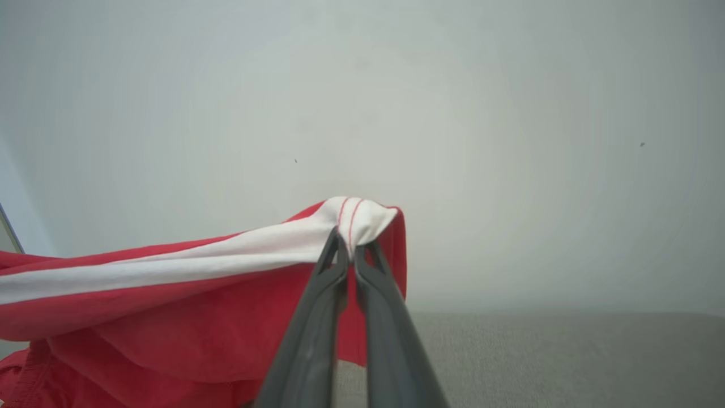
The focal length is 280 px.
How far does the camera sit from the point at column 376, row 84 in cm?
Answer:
roughly 40 cm
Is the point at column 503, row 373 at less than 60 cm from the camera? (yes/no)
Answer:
yes
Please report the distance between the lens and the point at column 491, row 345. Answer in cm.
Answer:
roughly 28 cm
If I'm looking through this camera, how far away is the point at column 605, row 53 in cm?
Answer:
roughly 35 cm
